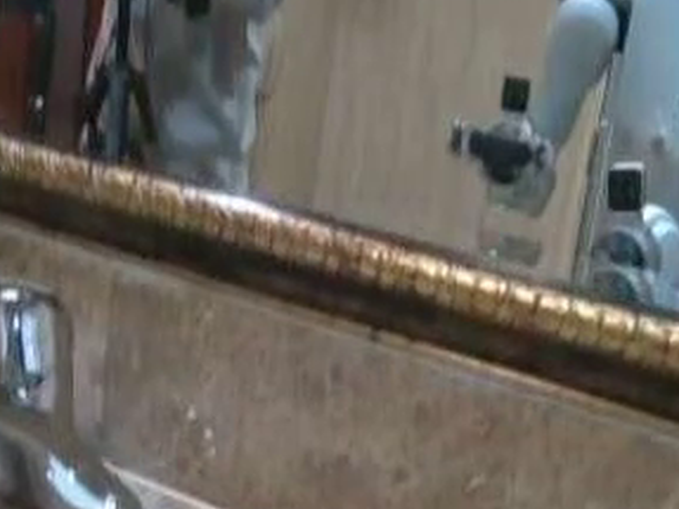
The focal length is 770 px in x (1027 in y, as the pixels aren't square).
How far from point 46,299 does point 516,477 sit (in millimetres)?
320

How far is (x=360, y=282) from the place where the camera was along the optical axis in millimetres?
518

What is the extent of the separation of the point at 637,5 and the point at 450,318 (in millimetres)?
906

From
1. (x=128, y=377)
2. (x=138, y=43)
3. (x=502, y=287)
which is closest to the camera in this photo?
(x=502, y=287)

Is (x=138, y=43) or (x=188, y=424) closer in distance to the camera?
(x=188, y=424)

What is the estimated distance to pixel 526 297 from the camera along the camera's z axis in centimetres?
47.7

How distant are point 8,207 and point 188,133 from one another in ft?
3.435

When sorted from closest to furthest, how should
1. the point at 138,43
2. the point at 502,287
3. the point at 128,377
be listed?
the point at 502,287, the point at 128,377, the point at 138,43

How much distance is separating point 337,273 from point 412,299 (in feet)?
0.175

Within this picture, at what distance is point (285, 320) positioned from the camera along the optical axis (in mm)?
545

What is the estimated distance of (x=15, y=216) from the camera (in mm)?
622

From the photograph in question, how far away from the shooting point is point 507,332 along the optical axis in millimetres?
487

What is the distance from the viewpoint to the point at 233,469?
564 mm

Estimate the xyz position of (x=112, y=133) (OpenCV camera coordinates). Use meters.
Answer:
(-0.446, -0.173, 1.545)

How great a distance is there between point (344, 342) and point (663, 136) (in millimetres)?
847

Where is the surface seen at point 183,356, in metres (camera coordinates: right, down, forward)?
(-0.117, 0.058, 0.574)

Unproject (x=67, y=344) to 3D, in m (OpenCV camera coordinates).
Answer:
(-0.185, 0.047, 0.522)

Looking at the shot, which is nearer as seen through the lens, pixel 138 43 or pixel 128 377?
pixel 128 377

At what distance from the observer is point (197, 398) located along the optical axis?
0.571 metres

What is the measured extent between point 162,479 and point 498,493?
10.14 inches

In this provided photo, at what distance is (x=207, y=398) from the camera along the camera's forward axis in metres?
0.569

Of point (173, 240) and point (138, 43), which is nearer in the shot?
point (173, 240)

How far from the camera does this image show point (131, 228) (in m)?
0.579
